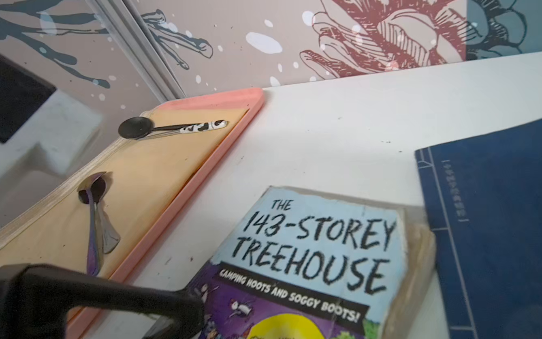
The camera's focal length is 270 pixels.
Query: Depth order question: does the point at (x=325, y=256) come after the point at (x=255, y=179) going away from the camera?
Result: No.
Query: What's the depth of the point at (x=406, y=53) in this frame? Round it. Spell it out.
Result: Thirty-three centimetres.
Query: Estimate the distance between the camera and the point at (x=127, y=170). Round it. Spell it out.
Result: Thirty-nine centimetres.
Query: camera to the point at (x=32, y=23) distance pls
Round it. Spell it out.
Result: Forty-nine centimetres.
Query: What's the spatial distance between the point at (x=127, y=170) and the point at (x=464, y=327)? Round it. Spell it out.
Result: Forty centimetres.
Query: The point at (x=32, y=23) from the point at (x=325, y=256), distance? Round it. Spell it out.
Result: Fifty-nine centimetres.
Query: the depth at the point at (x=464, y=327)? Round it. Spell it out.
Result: Ten centimetres.
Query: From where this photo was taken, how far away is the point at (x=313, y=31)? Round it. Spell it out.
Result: Thirty-eight centimetres.
